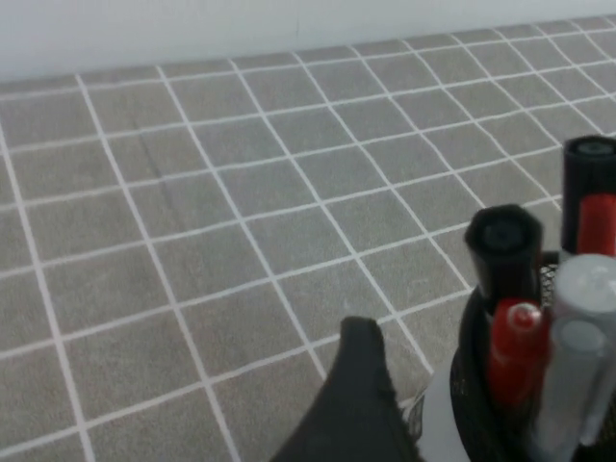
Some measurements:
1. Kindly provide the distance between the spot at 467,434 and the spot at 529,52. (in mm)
Roughly 406 millimetres.
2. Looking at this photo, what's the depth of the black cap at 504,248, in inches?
The depth is 5.1 inches.
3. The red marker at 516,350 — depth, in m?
I'd say 0.124 metres.
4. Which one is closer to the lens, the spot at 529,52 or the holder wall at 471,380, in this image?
the holder wall at 471,380
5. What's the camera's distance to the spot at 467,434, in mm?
That's 157 millimetres.
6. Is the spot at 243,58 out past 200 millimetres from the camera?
Yes.
